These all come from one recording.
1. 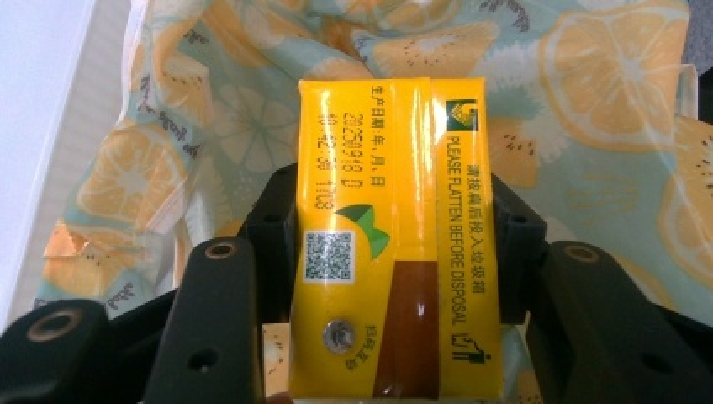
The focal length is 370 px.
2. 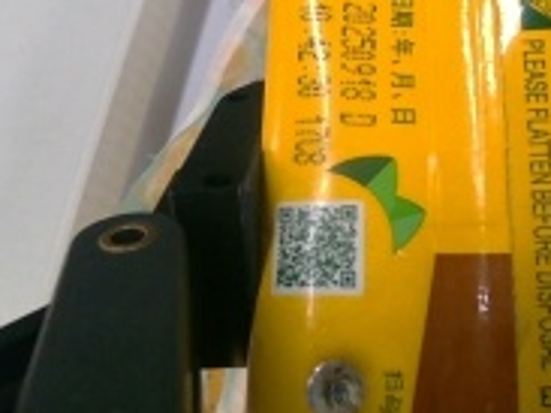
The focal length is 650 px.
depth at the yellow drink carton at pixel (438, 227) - 9 cm
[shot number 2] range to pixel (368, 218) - 9 cm
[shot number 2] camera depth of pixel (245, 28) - 20 cm
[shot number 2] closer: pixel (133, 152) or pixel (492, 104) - pixel (492, 104)
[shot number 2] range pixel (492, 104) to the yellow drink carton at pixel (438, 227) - 2 cm
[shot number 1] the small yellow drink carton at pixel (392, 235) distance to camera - 9 cm
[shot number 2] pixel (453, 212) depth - 9 cm
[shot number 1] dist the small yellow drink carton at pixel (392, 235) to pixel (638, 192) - 7 cm
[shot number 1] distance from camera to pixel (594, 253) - 7 cm
